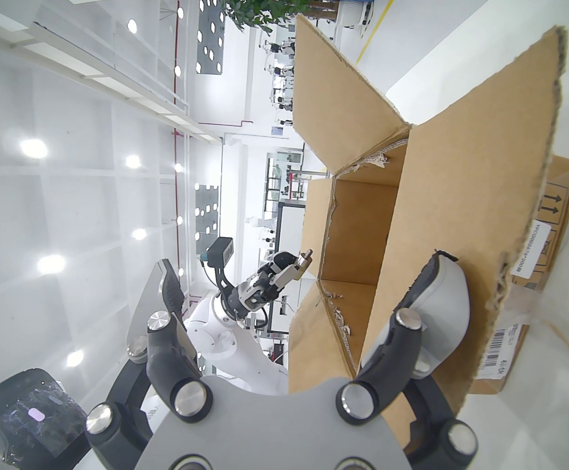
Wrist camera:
the point at [238, 10] depth from viewpoint - 2.17 metres
the point at [283, 33] depth - 3.63 metres
direct distance the point at [404, 57]–the point at [100, 280] - 5.23 metres
nearer to lens (the point at [404, 57] / the point at [104, 18]) - the point at [404, 57]
the point at [110, 257] distance from viewpoint - 3.96 metres
the point at [100, 280] range from camera - 3.81 metres
spatial distance the point at [283, 33] to the point at [133, 47] - 2.73 metres
depth at the point at [133, 47] - 3.79 metres
